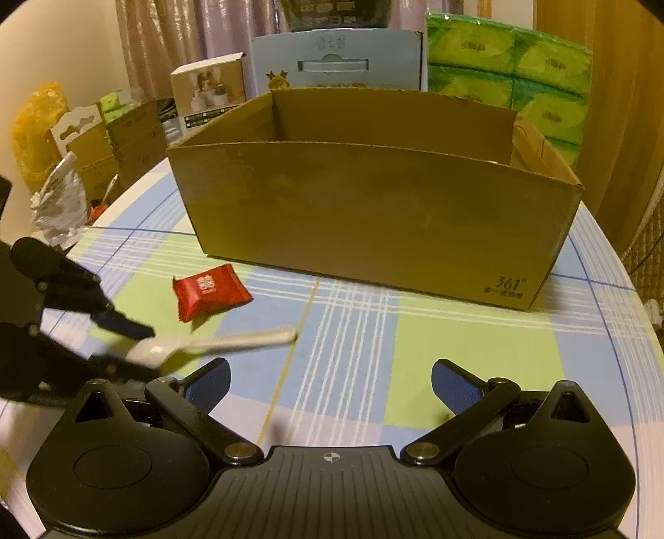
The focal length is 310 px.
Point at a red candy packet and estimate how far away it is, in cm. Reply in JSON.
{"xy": [215, 290], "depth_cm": 25.8}
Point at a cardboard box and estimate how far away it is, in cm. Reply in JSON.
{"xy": [443, 195], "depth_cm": 18.8}
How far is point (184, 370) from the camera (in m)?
0.223
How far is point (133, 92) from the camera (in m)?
1.021
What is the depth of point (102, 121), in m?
1.031
